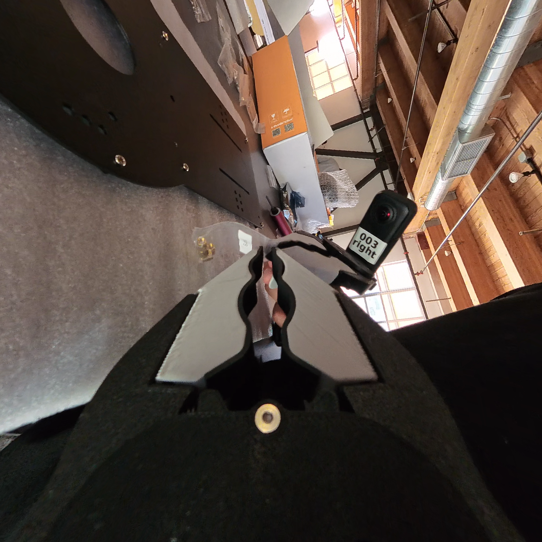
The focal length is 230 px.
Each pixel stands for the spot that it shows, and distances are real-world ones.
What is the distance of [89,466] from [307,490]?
0.045 m

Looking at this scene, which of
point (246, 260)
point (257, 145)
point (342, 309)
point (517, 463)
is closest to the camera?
point (342, 309)

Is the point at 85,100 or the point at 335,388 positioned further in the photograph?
the point at 85,100

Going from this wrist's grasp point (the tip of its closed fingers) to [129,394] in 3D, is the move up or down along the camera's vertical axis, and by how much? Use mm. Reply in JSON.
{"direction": "down", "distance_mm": 47}

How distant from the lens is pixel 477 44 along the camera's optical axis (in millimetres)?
2253

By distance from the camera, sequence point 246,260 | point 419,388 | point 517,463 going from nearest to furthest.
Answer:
point 419,388 < point 246,260 < point 517,463

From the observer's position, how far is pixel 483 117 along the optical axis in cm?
252.7

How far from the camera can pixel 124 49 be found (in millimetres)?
135

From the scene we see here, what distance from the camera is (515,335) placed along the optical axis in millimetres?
196

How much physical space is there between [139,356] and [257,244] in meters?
0.098

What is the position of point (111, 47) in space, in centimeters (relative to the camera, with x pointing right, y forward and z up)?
(-8.9, 12.7, 12.5)

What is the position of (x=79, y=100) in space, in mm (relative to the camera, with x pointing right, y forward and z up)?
(-82, 97, 73)

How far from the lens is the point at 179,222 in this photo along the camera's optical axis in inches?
6.13

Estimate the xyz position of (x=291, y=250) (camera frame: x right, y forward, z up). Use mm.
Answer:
(15, 170, 15)

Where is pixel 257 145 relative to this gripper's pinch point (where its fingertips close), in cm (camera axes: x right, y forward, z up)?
(-2.5, 25.4, 21.0)

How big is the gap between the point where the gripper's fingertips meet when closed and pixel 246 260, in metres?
0.039

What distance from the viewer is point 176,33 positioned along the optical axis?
20.4 centimetres

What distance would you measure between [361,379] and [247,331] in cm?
3.7

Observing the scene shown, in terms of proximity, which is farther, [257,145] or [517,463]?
[257,145]

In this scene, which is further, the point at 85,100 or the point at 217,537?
the point at 85,100

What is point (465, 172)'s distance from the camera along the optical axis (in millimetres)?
3144

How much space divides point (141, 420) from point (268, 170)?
44.3 centimetres

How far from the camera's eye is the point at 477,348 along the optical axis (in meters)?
0.198

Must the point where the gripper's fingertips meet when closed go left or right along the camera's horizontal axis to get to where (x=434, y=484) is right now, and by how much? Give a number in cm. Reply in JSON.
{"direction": "right", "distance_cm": 3.0}

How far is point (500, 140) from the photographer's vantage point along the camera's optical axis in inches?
119.10

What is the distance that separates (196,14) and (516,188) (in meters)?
4.327

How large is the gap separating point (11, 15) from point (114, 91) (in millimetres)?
38
